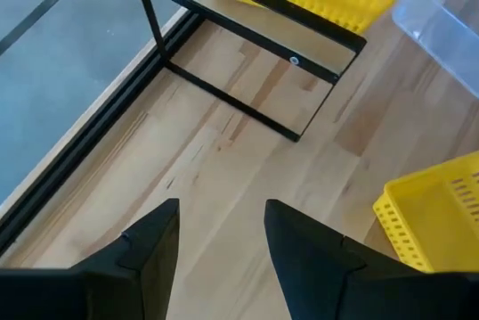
Would the gripper still be short of the yellow basket @ (429, 205) after advancing 3 inches in the direction it points?
Answer:
yes
How far laterally do the gripper fingers have to travel to be aligned with the yellow basket @ (429, 205) in inches? Number only. Use signs: + is right.
Answer:
10
